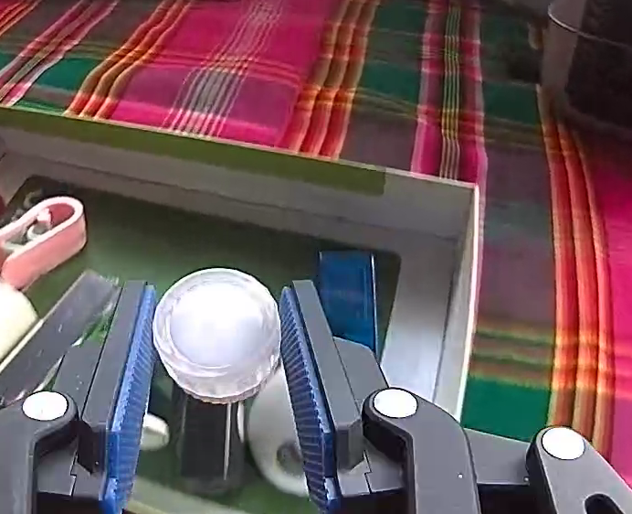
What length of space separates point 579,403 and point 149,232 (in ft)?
0.643

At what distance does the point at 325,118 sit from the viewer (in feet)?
0.953

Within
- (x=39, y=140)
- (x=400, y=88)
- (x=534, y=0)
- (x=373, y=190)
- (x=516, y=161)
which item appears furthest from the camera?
(x=534, y=0)

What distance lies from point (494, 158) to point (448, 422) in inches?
8.86

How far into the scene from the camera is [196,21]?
0.354 m

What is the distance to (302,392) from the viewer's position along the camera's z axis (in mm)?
94

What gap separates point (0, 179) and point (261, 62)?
0.545ft

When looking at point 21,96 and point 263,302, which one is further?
point 21,96

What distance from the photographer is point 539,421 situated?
19.8 cm

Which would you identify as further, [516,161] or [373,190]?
[516,161]

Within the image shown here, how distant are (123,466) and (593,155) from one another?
0.289m

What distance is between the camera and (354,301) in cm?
20.5

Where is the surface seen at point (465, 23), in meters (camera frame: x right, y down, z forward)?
(0.111, -0.158, 0.363)

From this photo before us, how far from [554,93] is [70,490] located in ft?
0.995

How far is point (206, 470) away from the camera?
6.20 inches

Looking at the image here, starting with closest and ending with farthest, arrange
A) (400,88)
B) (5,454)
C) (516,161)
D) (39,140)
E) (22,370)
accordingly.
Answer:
1. (5,454)
2. (22,370)
3. (39,140)
4. (516,161)
5. (400,88)

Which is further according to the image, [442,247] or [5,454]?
[442,247]

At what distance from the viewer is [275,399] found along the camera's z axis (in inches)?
7.06

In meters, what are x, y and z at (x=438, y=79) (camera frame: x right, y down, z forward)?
(0.077, -0.103, 0.322)

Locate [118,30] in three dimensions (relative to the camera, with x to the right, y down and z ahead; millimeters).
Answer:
(-135, -155, 348)

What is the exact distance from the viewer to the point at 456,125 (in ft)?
0.973

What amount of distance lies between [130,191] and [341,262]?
0.108m

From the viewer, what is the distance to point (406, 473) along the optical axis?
7.3 centimetres
